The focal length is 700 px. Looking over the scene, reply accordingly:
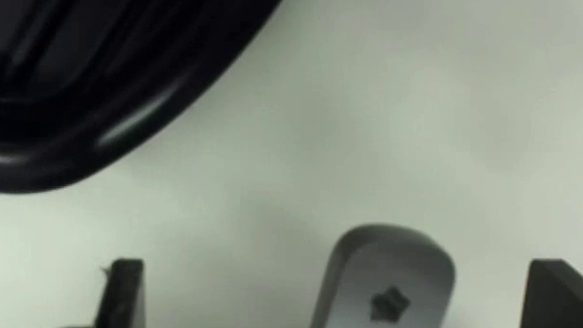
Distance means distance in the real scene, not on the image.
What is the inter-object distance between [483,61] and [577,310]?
0.080 metres

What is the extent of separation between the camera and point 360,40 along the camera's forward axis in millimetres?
191

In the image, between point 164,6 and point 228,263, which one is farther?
point 228,263

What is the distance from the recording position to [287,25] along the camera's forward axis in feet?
0.610

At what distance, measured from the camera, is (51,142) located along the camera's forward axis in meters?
0.159

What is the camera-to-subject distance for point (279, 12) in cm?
18.5

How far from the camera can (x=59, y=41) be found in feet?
0.571

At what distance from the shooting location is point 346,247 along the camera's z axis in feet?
0.402

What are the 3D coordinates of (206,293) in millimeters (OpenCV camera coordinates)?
(-25, 39, 207)

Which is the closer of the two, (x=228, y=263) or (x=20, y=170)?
(x=20, y=170)

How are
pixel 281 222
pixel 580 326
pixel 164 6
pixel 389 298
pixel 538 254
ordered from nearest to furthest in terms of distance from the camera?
pixel 389 298, pixel 580 326, pixel 164 6, pixel 281 222, pixel 538 254

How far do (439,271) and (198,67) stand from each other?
0.069 metres

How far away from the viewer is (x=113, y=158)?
16.4 cm

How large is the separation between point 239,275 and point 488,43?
3.72 inches

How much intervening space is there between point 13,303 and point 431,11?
14.2 centimetres

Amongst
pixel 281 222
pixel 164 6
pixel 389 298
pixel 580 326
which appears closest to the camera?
pixel 389 298

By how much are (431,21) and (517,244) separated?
75 millimetres

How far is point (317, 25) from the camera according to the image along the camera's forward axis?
188mm

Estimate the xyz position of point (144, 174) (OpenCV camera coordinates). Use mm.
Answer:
(-41, 3, 191)

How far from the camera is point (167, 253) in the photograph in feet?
0.657

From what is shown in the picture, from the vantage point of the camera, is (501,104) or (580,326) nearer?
(580,326)

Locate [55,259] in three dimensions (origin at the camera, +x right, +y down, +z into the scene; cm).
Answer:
(-6.8, 2.7, 19.4)

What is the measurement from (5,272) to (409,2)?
0.440 feet
